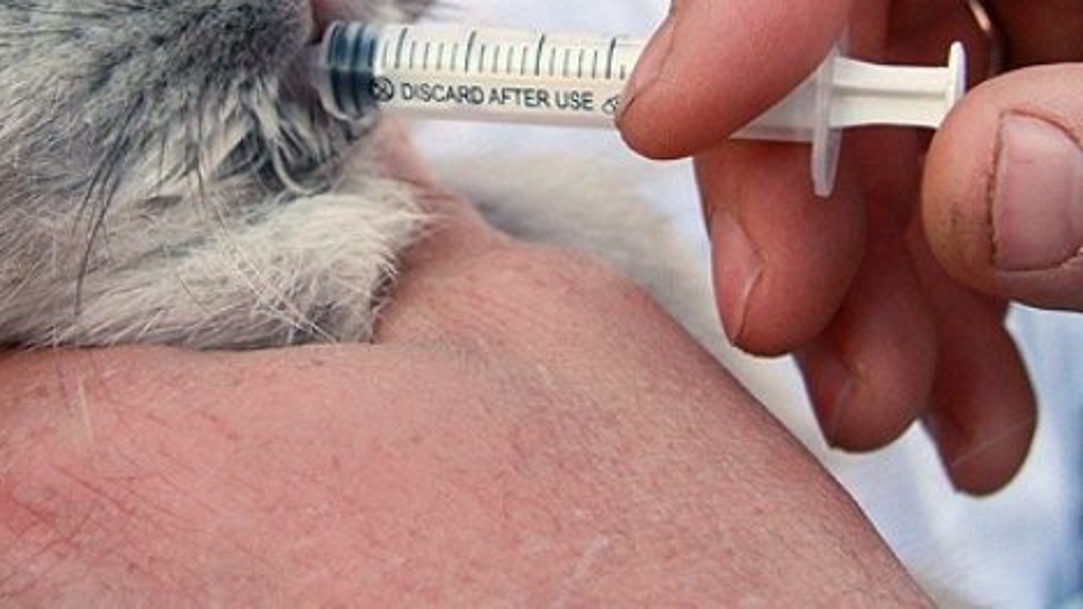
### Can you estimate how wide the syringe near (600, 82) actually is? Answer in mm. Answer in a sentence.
The syringe near (600, 82) measures 11 millimetres across.

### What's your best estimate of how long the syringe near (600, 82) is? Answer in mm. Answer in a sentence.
The true length of the syringe near (600, 82), not its pixel size, is 78 millimetres.

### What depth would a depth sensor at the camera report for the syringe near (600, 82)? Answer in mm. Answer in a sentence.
Along the camera's viewing axis, the syringe near (600, 82) is 302 millimetres out.

